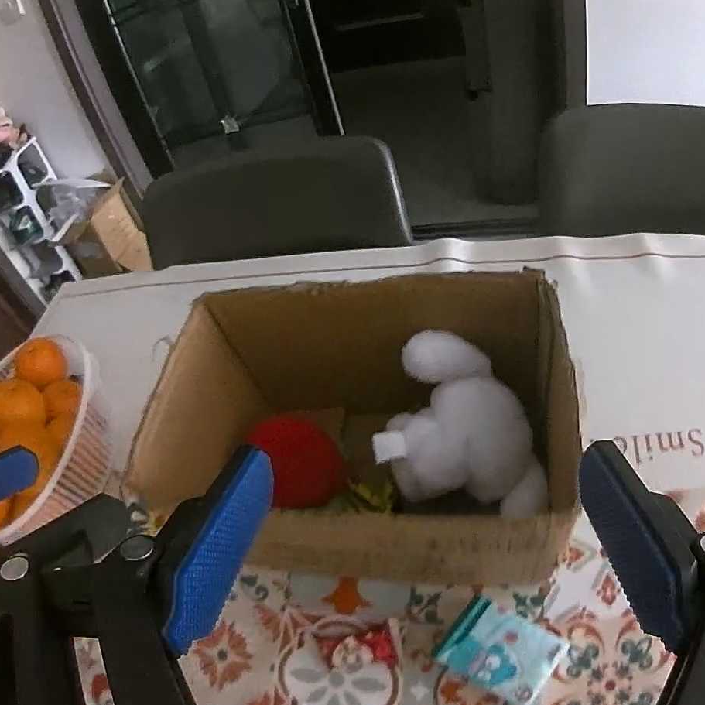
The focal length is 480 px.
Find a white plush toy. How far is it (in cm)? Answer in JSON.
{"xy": [470, 439], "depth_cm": 27.7}
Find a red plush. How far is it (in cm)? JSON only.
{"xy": [306, 460], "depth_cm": 30.5}
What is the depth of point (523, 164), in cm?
159.8
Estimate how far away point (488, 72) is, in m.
1.360
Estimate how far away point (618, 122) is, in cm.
49.5
